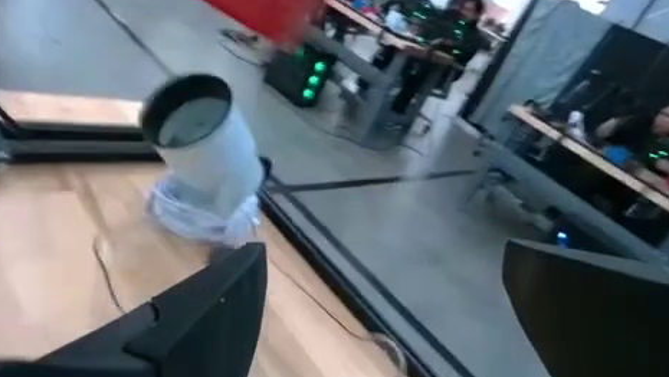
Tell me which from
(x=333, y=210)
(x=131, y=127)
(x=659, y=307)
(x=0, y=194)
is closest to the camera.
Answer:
(x=659, y=307)

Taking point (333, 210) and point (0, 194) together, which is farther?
point (333, 210)

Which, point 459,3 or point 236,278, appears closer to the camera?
point 236,278

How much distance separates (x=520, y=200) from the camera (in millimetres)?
3282

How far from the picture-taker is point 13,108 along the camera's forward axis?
65.5cm

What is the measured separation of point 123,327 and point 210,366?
0.051 feet

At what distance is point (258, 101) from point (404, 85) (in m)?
1.185

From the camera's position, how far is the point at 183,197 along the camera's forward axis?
0.610 m

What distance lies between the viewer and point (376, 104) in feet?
11.777

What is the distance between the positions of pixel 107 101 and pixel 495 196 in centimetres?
336.8

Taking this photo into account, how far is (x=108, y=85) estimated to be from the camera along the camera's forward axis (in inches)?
105.85

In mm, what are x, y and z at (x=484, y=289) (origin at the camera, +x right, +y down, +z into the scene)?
(828, 560, 2565)

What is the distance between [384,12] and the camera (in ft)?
11.632

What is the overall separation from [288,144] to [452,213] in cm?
123.1

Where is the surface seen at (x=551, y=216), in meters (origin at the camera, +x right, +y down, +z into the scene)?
(1.451, 0.186, 3.074)

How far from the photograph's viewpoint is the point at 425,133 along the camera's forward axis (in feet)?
15.213

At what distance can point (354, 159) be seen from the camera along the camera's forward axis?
3358 mm

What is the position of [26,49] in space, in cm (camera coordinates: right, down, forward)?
(-171.6, -77.5, 262.7)

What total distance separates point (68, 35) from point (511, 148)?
3.019m

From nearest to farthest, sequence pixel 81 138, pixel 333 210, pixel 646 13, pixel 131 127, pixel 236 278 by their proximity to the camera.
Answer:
pixel 236 278, pixel 81 138, pixel 131 127, pixel 333 210, pixel 646 13

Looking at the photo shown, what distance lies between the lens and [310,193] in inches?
104.48

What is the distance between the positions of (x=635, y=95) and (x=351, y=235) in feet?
7.620
